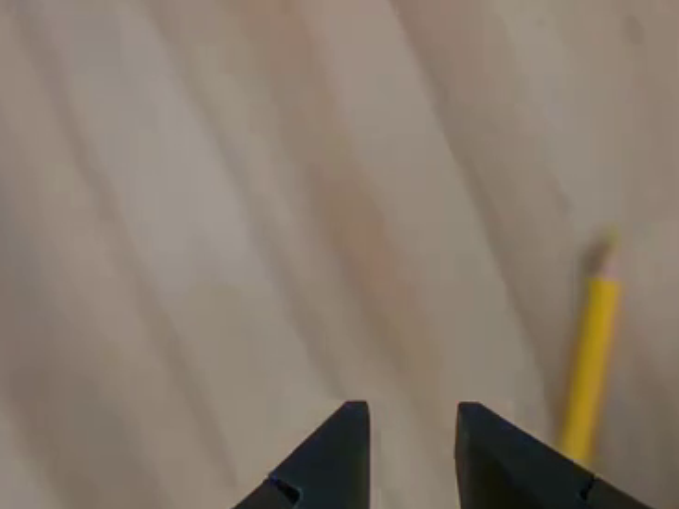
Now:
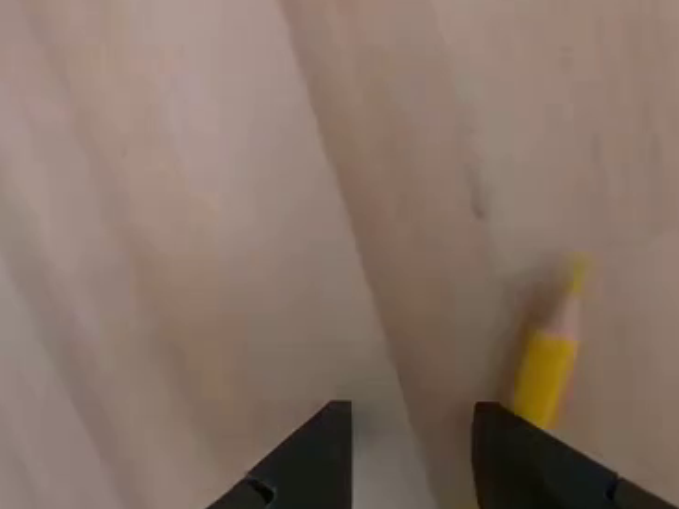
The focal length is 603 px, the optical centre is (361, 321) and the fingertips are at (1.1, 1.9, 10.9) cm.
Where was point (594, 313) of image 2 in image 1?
[634, 266]
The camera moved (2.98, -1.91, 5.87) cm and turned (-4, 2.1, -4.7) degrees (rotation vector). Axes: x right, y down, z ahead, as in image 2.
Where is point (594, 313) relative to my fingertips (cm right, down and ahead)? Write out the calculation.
Match in image 1: (634, 266)
Lens distortion: small
With the camera's turn undone = (634, 266) rotated by (4, -2.1, 4.7) degrees = (615, 246)
Shift in y = 246 - 313 = -67 px
Pixels from centre = 246 - 321 = -75 px
Depth = (focal length · move down - pixels from centre · move ahead) / shift = (603 · (-1.91) - (-75) · 5.87) / (-67) = (-1151.73 - (-440.25)) / (-67) = -711.48 / (-67) = 10.6 cm
Right of the camera = (x - centre x) · depth / focal length = (594 - 361) · 10.6 / 603 = 4.1 cm
Down from the camera = (y - centre y) · depth / focal length = (313 - 321) · 10.6 / 603 = -0.1 cm
Offset = (right, down, depth) - fingertips = (4.1, -0.1, 10.6) - (1.1, 1.9, 10.9) = (3.0, -2.0, -0.3) cm
Between the fingers? no
